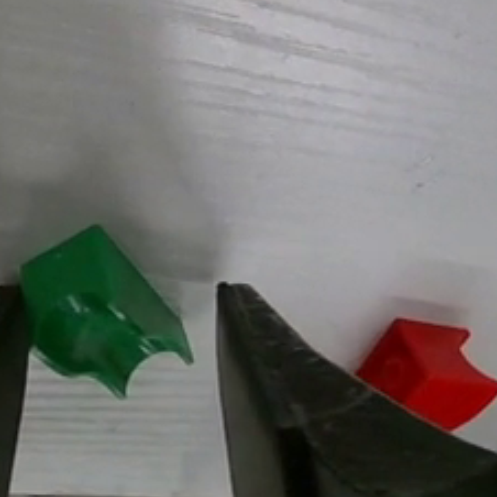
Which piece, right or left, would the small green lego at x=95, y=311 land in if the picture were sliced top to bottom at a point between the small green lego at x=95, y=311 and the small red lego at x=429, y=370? Left.
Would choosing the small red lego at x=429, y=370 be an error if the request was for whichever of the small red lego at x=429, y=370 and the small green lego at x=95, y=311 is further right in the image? No.
